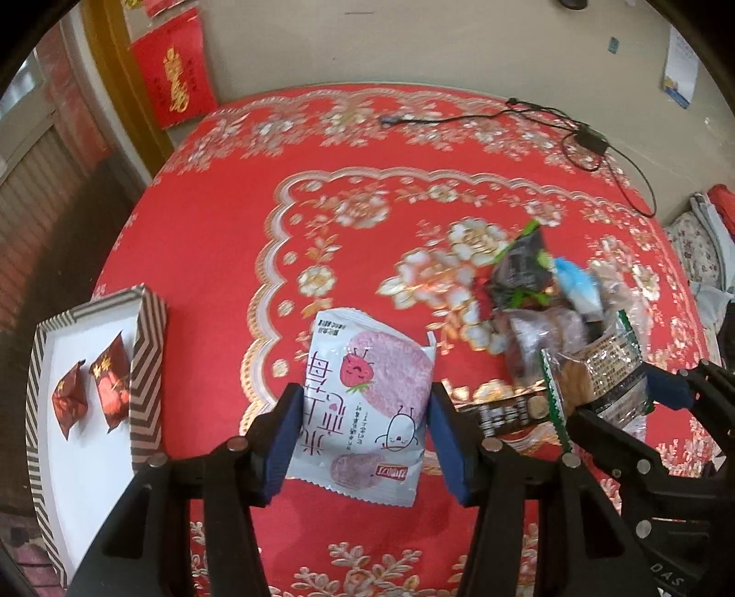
Which one is closer up, the white strawberry packet at (368,403) or the surface at (226,102)?
white strawberry packet at (368,403)

Straight-line distance, the white strawberry packet at (368,403) to the surface at (226,102)? I need it in centimetres. Roughly is fine.
61

In terms of distance to the camera, which is greater: the surface at (332,537) or the surface at (431,115)?
surface at (431,115)

